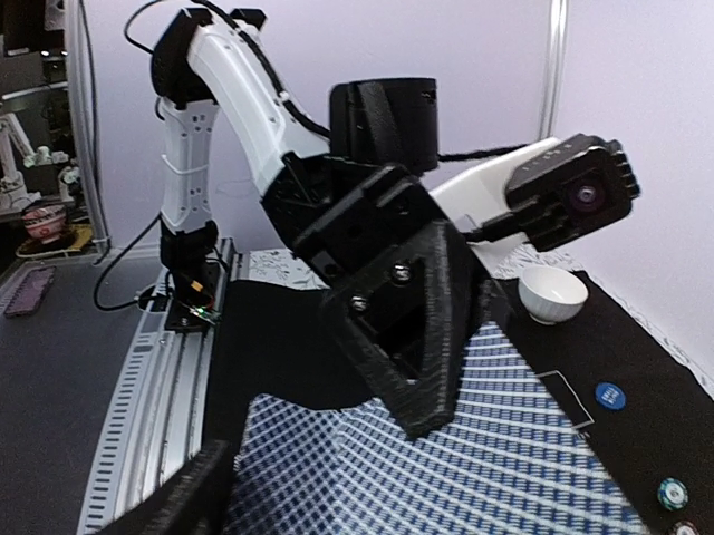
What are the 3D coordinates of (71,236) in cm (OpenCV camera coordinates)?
(-68.6, -6.8, 72.9)

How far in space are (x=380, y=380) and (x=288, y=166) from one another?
0.19 m

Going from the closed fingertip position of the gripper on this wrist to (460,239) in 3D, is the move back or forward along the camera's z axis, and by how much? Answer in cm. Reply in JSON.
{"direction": "forward", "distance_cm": 4.7}

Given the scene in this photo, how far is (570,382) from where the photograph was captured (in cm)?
44.6

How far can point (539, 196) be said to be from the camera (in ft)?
0.45

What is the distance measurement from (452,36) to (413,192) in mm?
713

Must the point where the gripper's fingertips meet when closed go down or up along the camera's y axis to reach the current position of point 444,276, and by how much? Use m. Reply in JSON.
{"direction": "up", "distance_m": 0.049}

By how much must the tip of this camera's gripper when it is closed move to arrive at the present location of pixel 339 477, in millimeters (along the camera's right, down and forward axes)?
(-6, 3, -4)

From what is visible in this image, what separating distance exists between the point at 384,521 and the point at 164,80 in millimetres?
420

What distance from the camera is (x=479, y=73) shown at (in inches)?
28.42

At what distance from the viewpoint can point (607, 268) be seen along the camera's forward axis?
2.230 ft

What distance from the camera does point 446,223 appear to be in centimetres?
13.9

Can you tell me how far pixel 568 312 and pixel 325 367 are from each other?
0.37m

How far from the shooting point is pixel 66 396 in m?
0.38

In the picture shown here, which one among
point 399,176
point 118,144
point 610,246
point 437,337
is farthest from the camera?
point 610,246

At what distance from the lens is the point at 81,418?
0.35 m

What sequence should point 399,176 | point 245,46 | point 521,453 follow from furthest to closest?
point 245,46, point 399,176, point 521,453

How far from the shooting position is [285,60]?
638mm

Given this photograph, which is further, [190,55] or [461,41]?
[461,41]

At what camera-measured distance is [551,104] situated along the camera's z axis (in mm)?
770

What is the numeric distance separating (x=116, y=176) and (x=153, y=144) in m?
0.11

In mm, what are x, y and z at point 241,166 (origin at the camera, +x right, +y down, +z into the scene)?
(-238, -200, 730)

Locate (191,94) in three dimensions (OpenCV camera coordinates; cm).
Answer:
(-18.3, -18.7, 35.9)

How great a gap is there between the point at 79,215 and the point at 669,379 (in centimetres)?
131.7

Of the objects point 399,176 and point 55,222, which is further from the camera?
point 55,222

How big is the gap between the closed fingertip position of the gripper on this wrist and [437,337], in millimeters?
41
